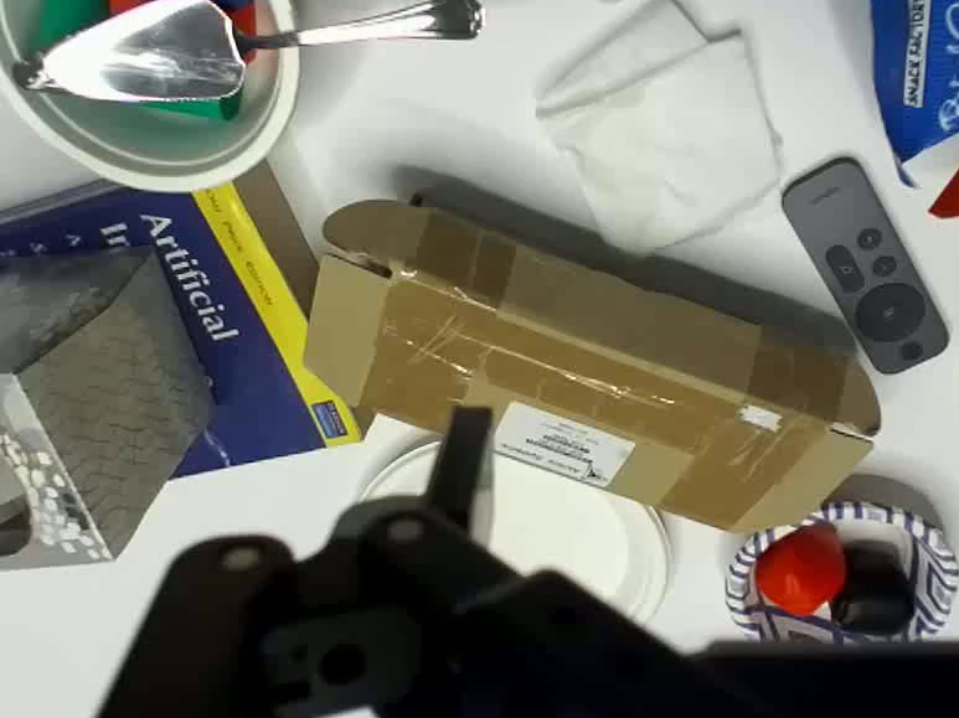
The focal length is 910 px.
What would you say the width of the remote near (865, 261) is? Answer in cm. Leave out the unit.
4.6
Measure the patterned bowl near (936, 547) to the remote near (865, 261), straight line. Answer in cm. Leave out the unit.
20.2
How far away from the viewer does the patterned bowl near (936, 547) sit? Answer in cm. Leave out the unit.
58.0
